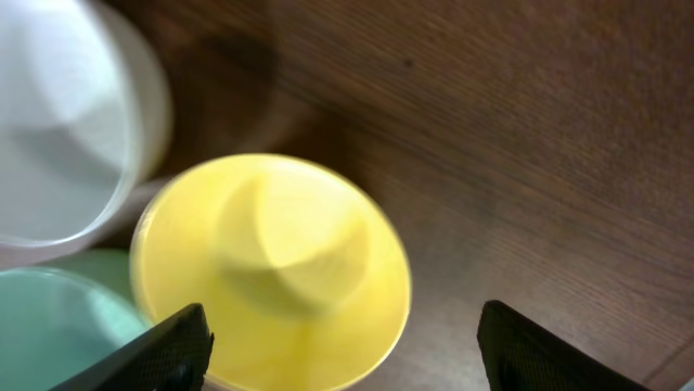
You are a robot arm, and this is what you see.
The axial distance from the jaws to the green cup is 9 centimetres.
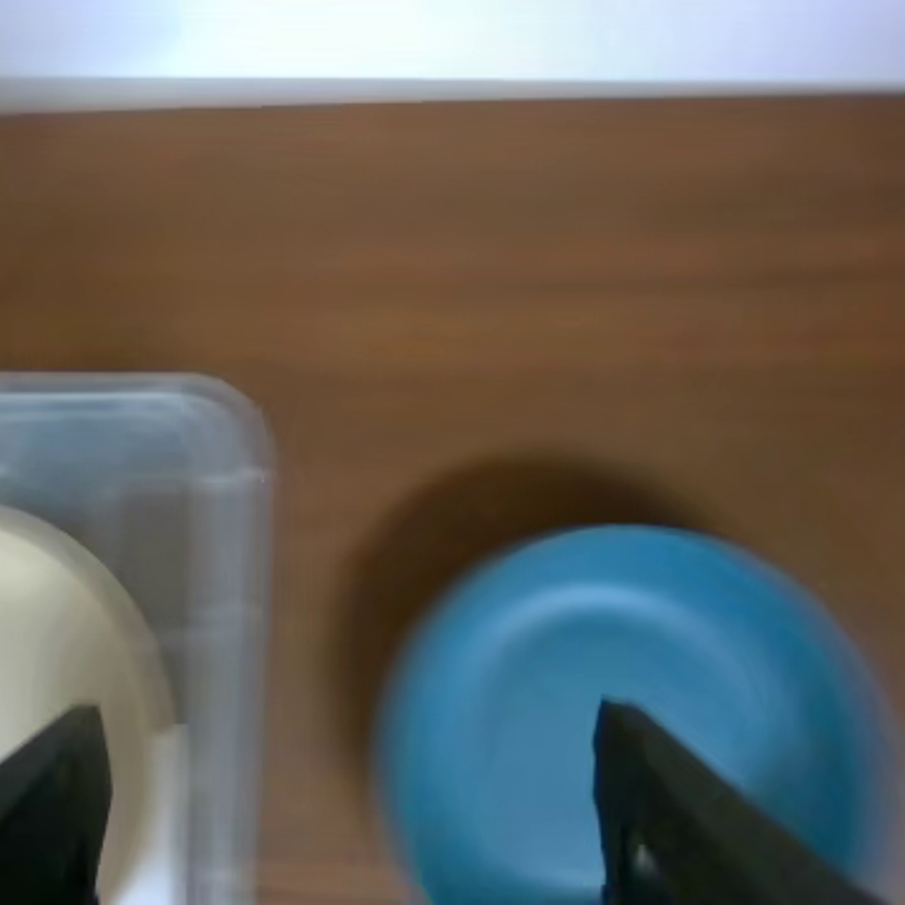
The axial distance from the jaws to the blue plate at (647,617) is 24 centimetres.
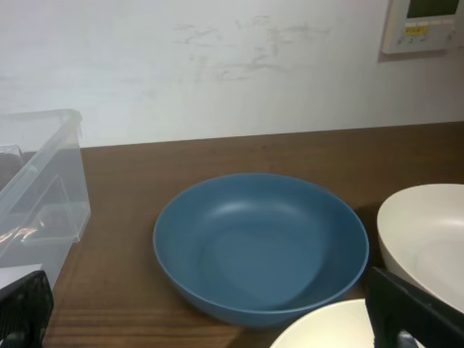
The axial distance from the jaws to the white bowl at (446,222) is 22 centimetres.
